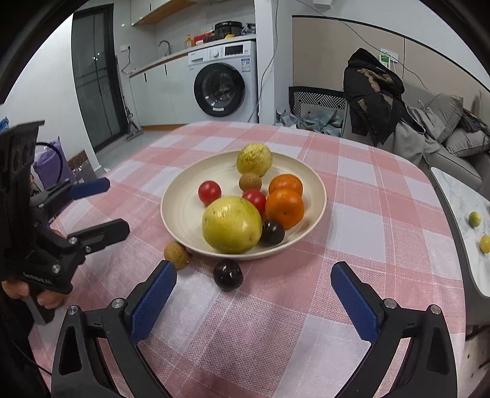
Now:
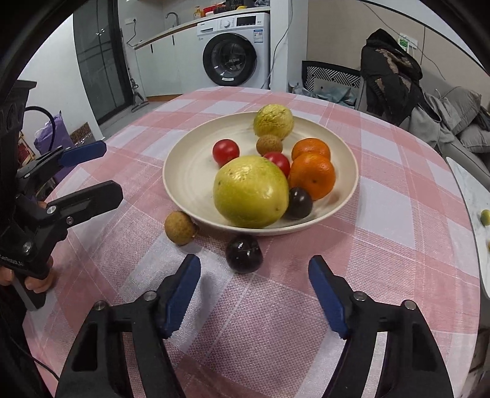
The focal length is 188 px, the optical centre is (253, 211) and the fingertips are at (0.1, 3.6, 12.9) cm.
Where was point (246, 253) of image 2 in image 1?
[229, 274]
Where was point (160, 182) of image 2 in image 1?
[159, 216]
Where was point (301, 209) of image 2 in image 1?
[274, 237]
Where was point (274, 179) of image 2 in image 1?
[248, 215]
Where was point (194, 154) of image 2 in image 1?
[187, 191]
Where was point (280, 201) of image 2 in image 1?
[253, 233]
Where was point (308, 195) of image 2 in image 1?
[280, 225]
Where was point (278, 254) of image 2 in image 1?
[257, 274]
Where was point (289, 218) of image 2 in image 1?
[264, 245]
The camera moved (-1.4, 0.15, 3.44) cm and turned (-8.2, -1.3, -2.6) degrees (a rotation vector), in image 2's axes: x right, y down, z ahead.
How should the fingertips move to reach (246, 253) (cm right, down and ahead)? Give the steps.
Match in image 1: (229, 274)
Lens distortion: too large to triangulate
Depth ≈ 12.0 cm
Right of the camera = (x - centre x) · depth / focal length = (246 - 253) · 12.0 / 188 = -0.4 cm
Down from the camera = (y - centre y) · depth / focal length = (253 - 211) · 12.0 / 188 = 2.7 cm
Offset = (right, down, depth) - fingertips = (-0.4, 2.7, 12.0) - (0.1, 3.6, 12.9) = (-0.5, -0.9, -0.9) cm
Between the fingers? maybe
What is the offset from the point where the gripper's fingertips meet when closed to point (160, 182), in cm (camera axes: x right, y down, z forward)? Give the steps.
Match in image 1: (159, 216)
Lens distortion: small
Without the rotation = (159, 216) rotated by (8.2, 1.3, 2.6) degrees = (164, 185)
Disparity in x = 164 - 160 = 4 px, too small to triangulate
Depth ≈ 19.9 cm
Right of the camera ≈ -10.8 cm
Down from the camera ≈ -3.4 cm
Offset = (right, down, depth) - fingertips = (-10.8, -3.4, 19.9) - (0.1, 3.6, 12.9) = (-10.9, -7.0, 7.0) cm
Between the fingers? no
